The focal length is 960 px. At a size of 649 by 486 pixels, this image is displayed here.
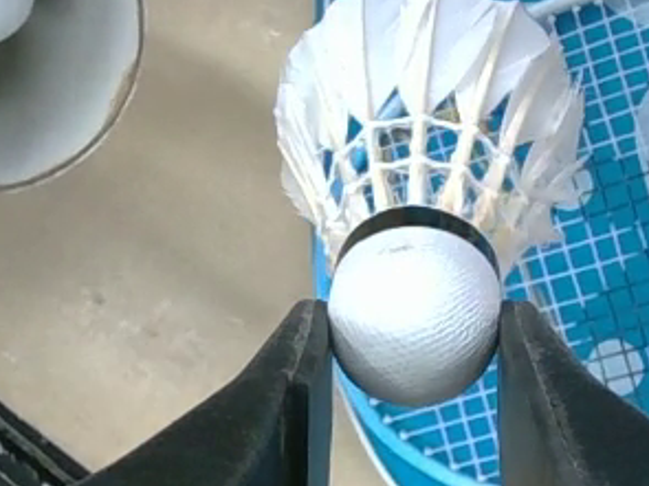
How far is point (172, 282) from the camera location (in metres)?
0.419

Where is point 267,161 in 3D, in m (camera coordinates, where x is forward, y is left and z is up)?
(0.409, 0.023, 0.035)

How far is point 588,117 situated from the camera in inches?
14.04

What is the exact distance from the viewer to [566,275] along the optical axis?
1.163ft

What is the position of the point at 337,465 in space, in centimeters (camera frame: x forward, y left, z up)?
(39.4, -0.6, -9.0)

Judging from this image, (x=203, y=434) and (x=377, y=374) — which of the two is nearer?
(x=203, y=434)

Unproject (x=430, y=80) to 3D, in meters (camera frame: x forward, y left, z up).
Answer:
(0.169, -0.019, 0.029)

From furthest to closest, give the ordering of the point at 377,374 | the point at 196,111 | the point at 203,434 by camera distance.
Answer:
the point at 196,111 → the point at 377,374 → the point at 203,434

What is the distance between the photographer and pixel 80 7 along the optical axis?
8.52 inches

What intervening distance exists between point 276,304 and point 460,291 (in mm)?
272

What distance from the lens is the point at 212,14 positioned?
420 mm

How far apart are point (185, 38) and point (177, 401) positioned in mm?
156

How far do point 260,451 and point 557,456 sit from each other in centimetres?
2.7

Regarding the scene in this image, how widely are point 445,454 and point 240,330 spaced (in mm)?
103

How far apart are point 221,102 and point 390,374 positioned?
0.294 m

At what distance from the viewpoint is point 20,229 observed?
0.442 meters

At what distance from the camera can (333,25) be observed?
184 millimetres

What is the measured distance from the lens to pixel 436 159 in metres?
0.165

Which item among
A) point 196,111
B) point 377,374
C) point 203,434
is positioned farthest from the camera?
point 196,111

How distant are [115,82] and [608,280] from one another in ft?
0.695

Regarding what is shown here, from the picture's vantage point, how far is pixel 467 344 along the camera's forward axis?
0.136m

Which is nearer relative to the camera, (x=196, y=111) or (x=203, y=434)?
(x=203, y=434)
